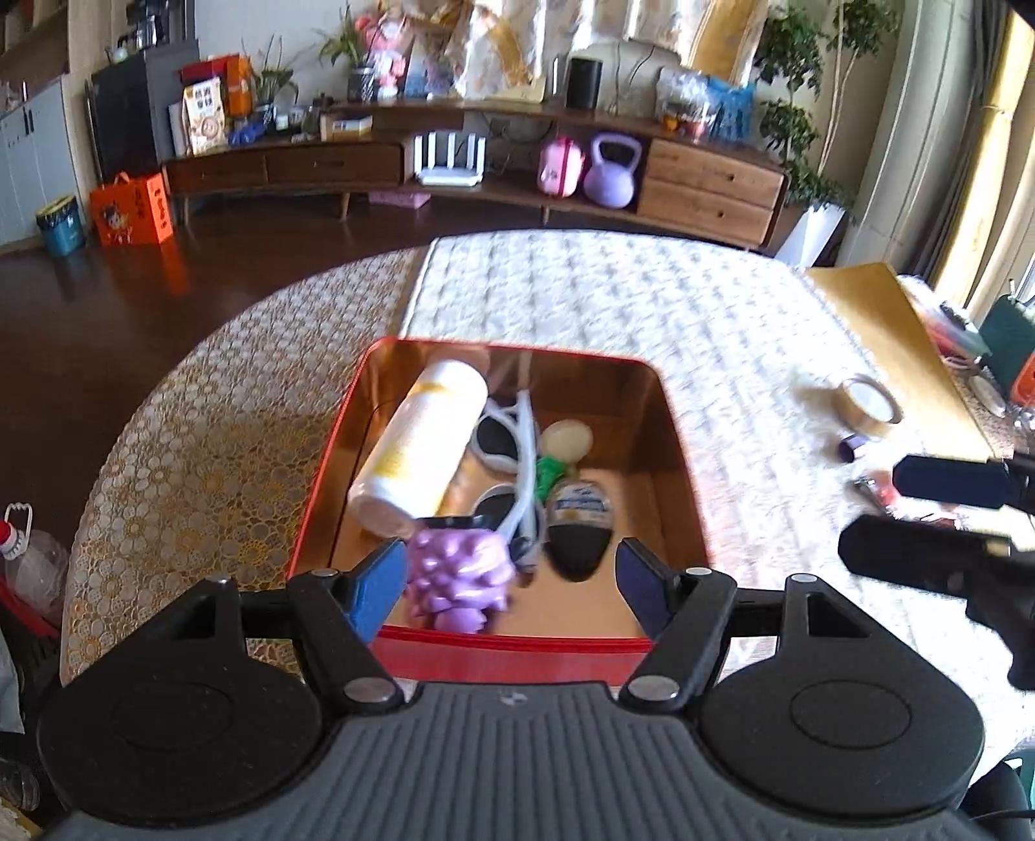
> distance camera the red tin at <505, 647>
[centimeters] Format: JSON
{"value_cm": 17.0}
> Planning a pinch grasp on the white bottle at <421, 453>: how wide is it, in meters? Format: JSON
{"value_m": 0.044}
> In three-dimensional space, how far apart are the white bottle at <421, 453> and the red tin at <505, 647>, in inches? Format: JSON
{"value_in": 4.3}
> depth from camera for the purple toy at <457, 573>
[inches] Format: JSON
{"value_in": 7.6}
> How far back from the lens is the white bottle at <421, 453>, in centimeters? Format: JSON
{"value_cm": 24.3}
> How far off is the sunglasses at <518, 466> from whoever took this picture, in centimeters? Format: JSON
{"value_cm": 26.9}
